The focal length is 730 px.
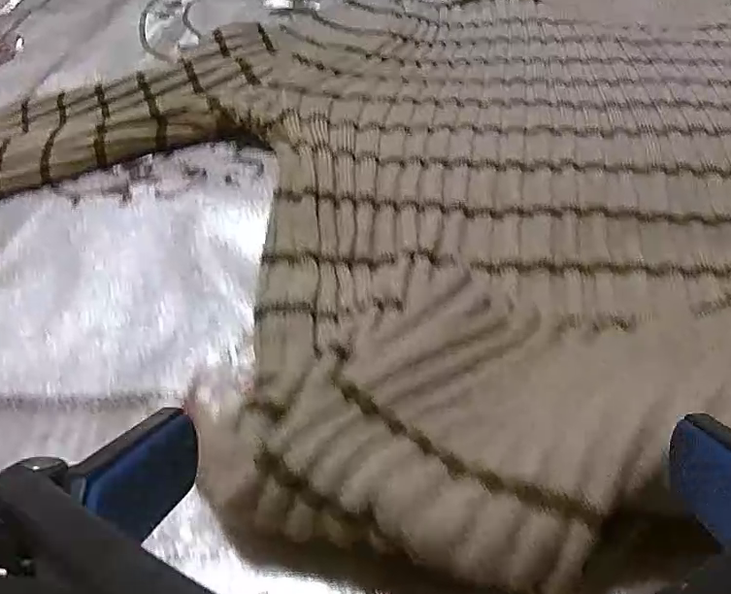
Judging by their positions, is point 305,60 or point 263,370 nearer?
point 263,370

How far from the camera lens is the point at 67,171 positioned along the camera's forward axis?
1.068 feet

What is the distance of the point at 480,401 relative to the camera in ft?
0.616

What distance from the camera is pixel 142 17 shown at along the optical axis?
476 millimetres

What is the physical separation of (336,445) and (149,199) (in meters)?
0.174

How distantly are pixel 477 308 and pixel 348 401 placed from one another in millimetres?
60

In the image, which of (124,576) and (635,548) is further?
(635,548)

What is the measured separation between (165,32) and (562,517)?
0.413 meters

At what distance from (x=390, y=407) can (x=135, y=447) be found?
0.258 feet

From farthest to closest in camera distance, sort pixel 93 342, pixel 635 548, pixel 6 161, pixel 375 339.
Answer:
pixel 6 161, pixel 93 342, pixel 375 339, pixel 635 548

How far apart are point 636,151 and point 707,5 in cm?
20.5

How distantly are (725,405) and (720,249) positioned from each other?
0.112m

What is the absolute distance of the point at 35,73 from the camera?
0.454 metres

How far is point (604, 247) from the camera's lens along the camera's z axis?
0.254m

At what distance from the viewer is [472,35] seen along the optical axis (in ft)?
1.293

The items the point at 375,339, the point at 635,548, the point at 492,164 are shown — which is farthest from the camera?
the point at 492,164

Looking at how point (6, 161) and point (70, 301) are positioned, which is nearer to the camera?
point (70, 301)

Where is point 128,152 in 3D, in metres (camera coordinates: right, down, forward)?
(-0.113, -0.067, 0.327)

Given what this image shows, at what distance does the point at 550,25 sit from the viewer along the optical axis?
1.307ft

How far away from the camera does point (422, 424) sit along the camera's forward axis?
0.589 ft

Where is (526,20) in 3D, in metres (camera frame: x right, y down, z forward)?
(0.094, -0.164, 0.403)

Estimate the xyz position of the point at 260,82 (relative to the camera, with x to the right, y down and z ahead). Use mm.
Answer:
(-53, -106, 347)

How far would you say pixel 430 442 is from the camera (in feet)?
0.570
